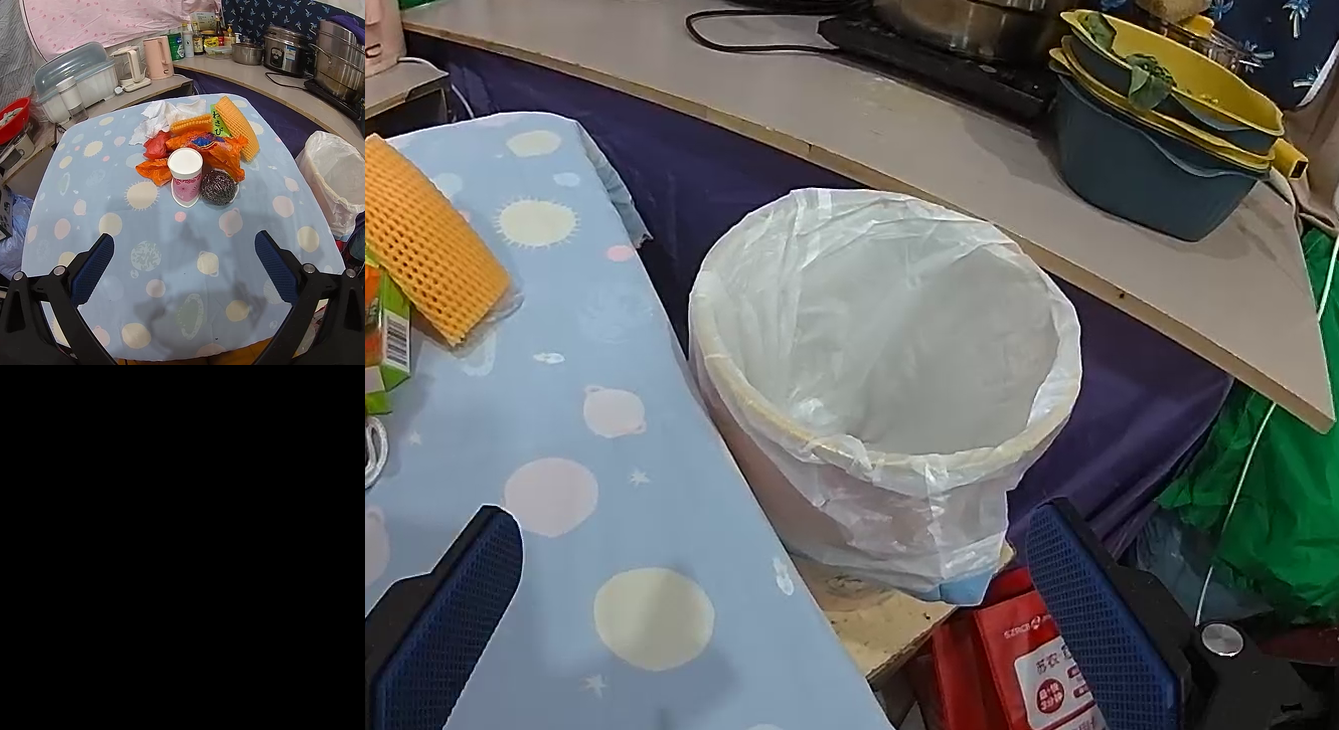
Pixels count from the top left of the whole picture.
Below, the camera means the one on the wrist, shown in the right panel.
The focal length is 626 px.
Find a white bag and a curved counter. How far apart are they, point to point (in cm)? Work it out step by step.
White bag: pixel (886, 367), depth ≈ 54.0 cm
Curved counter: pixel (875, 116), depth ≈ 56.8 cm
Offset in the image plane ≈ 23.9 cm
Depth offset = 56.8 - 54.0 = 2.8 cm
Straight-line distance = √(offset in the image plane² + depth offset²) = √(23.9² + 2.8²) = 24.1 cm
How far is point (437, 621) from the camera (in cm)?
7.4
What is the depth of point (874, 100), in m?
0.593
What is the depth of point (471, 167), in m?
0.493
